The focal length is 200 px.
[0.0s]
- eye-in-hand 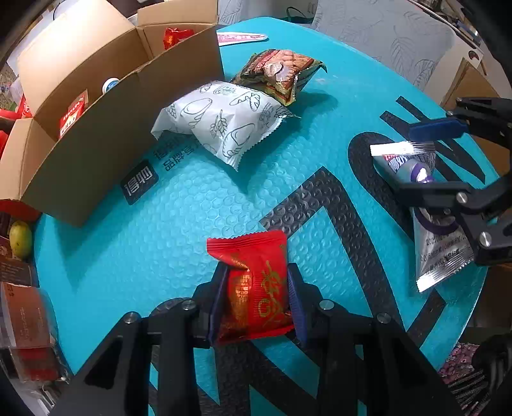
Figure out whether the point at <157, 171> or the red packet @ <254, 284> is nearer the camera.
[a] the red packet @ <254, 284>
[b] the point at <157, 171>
[a]
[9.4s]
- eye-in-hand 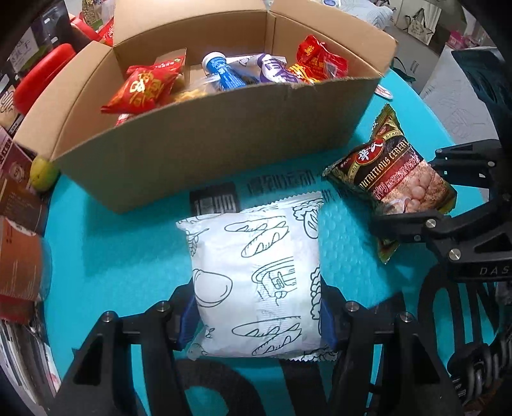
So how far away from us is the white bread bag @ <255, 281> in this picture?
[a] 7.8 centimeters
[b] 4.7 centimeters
[a]
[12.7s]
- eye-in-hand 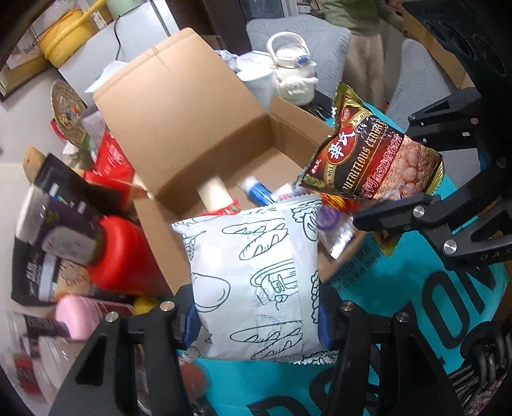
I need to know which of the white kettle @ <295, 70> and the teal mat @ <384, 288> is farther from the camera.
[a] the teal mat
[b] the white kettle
[b]
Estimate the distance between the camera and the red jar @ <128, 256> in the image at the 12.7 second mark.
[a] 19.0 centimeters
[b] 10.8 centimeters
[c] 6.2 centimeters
[a]
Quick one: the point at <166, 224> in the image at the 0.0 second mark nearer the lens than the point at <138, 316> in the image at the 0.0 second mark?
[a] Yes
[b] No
[b]
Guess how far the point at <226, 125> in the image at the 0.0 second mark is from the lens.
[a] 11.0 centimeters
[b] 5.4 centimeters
[a]
